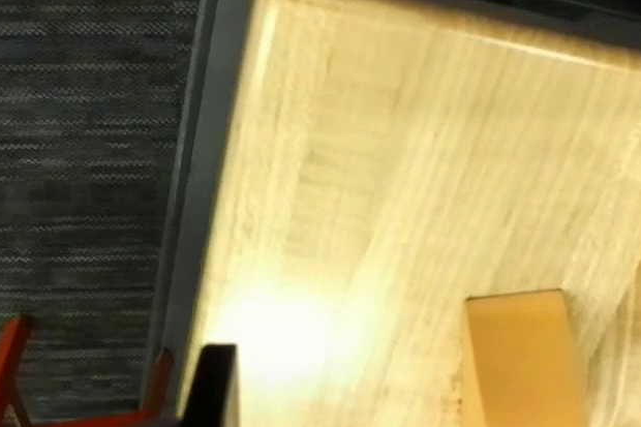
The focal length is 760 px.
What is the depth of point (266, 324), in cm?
29.1
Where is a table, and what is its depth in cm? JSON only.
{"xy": [433, 174], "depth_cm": 26.4}
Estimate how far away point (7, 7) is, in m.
1.130
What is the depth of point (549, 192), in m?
0.269
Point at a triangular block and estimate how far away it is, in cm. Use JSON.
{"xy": [530, 392], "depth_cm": 27.8}
